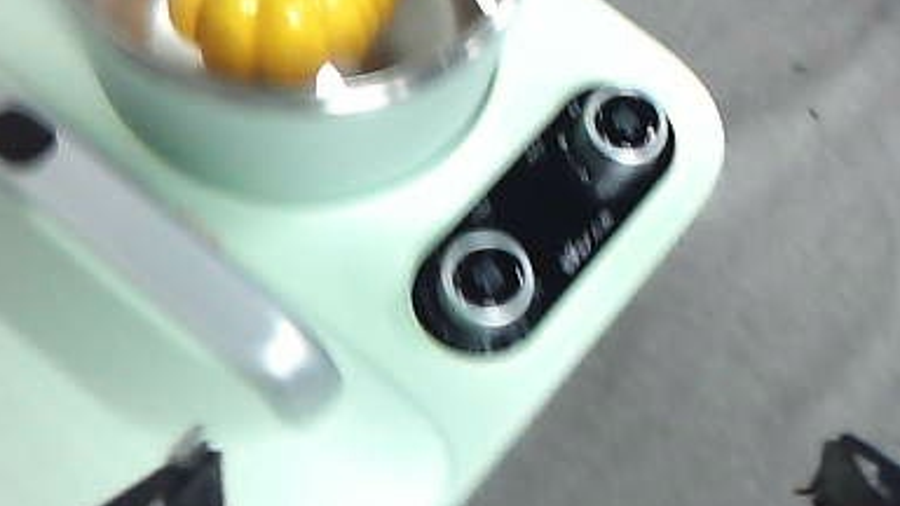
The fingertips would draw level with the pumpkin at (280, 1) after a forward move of 25.7 centimeters.
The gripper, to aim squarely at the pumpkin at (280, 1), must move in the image up.
